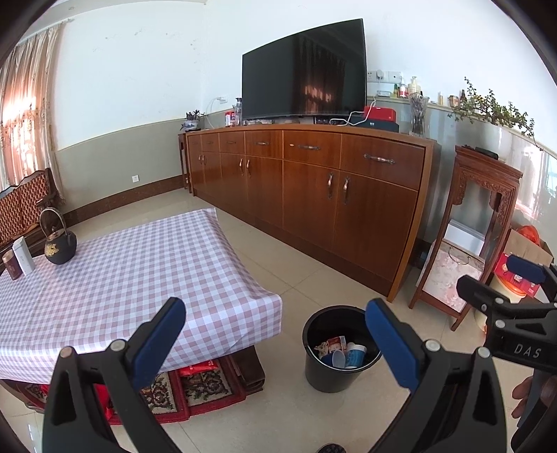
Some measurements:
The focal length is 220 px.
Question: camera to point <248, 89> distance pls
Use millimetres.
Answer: About 1602 mm.

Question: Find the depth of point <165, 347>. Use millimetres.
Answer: About 77 mm.

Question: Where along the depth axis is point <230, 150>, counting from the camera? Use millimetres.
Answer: About 1574 mm.

